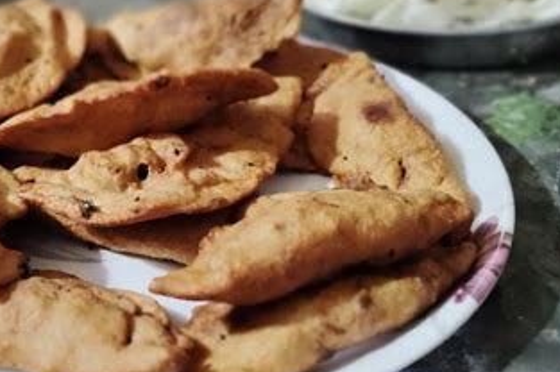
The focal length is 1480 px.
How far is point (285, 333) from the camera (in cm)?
51.5
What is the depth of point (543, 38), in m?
0.734
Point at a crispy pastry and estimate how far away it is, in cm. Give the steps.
Location: (312, 240)
Edge pixels: (151, 283), (466, 208)
Size in pixels = √((466 - 151)² + (283 - 208)²) = 324 px
True size ≈ 11.5 cm
Distance from the camera = focal length × true size / size in pixels = 1480 × 11.5 / 324 = 52.5 cm
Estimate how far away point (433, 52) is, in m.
0.743
